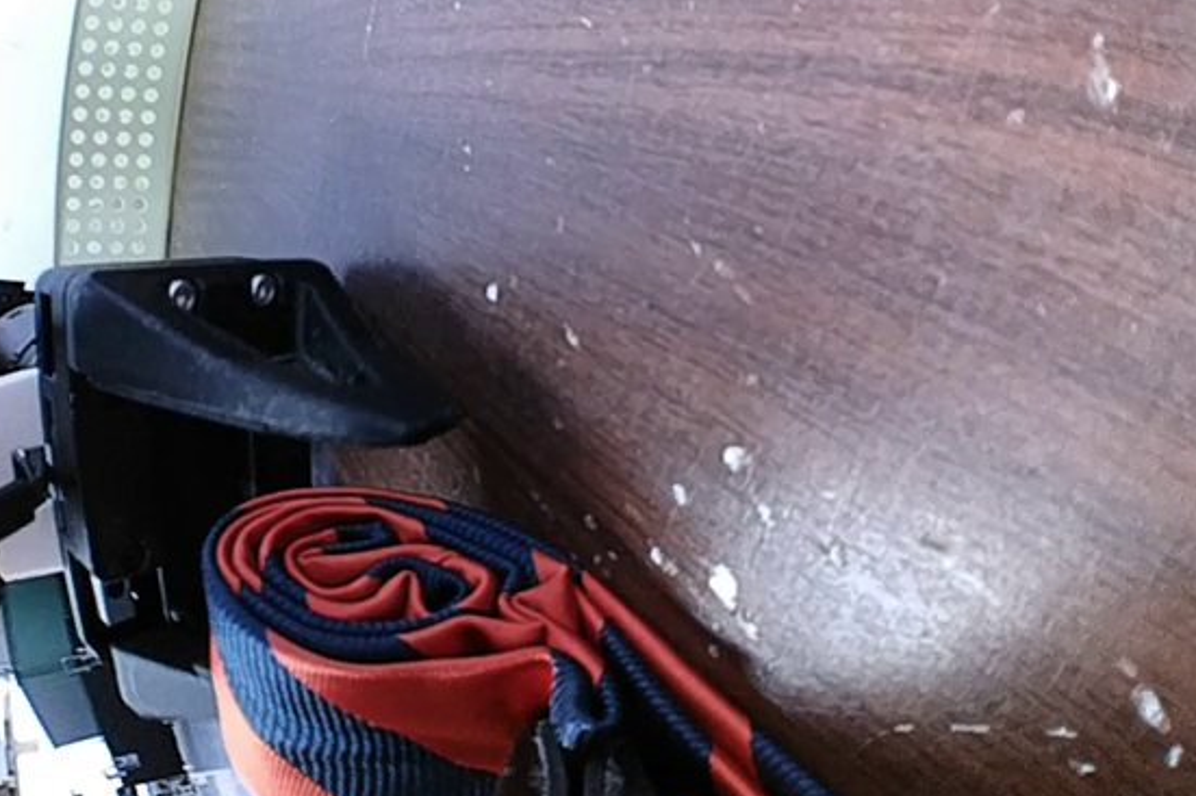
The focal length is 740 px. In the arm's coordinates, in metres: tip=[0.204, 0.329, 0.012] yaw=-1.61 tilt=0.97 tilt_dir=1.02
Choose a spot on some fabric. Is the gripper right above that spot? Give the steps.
Fabric: at (398, 632)
Spot straight below the gripper: (578, 752)
Error right in the picture: about -0.010 m
Error up in the picture: about 0.021 m
Picture right, in the arm's axes = (cos(yaw), sin(yaw)) = (cos(-1.61), sin(-1.61)) = (-0.039, -0.999)
Picture up, in the arm's axes = (-sin(yaw), cos(yaw)) = (0.999, -0.039)
Move = error right * picture right + error up * picture up = -0.010 * (-0.039, -0.999) + 0.021 * (0.999, -0.039) = (0.021, 0.009) m
Target = tip + move = (0.204, 0.329) + (0.021, 0.009) = (0.225, 0.338) m
Distance to move = sqrt(0.021^2 + 0.009^2) = 0.023 m
Lined up (within 0.02 m)? 0.023 >= 0.02, so no
